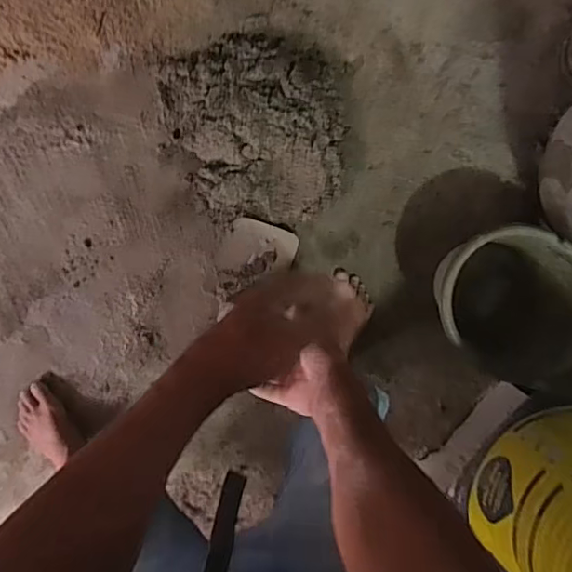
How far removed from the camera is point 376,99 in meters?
1.087

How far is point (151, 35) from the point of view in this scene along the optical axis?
3.339ft

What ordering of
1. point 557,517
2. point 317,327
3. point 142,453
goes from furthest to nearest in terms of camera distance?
1. point 557,517
2. point 317,327
3. point 142,453

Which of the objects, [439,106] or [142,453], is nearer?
[142,453]

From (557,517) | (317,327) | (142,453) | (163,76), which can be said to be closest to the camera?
(142,453)

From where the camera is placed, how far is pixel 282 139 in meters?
1.055

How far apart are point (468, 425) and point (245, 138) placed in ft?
2.563

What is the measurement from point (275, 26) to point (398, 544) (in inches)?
37.60

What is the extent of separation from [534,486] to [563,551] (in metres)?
0.106

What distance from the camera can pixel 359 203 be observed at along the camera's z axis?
44.38 inches

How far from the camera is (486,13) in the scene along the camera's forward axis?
1.068 meters

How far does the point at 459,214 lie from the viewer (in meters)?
1.147

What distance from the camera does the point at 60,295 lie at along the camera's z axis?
1.114m

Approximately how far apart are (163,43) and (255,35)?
193 millimetres

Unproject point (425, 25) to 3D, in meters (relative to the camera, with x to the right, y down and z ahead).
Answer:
(0.298, -0.557, 1.054)

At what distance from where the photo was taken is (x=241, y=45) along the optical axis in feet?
3.299

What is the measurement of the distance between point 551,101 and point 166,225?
860 millimetres

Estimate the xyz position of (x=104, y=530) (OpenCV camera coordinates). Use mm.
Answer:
(-115, 148, 364)

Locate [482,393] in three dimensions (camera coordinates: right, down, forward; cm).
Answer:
(41.8, 21.5, 121.6)

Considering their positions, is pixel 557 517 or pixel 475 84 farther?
pixel 475 84

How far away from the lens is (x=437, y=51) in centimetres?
107.6

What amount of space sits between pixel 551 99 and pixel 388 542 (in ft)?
3.344

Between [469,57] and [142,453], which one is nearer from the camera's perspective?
[142,453]
